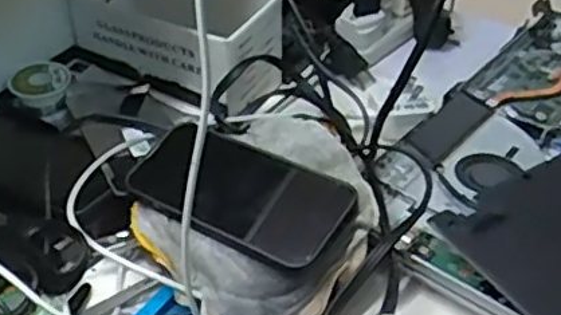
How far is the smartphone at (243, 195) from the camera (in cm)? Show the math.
Edges: (143, 158), (337, 233)
True span across the view ~ 13.8 cm
Span in pixels = sqrt((337 - 143)**2 + (233 - 158)**2) = 208 px
Focal length ~ 770 px
Depth = focal length * true span / span in pixels = 770 * 13.8 / 208 = 51.1 cm
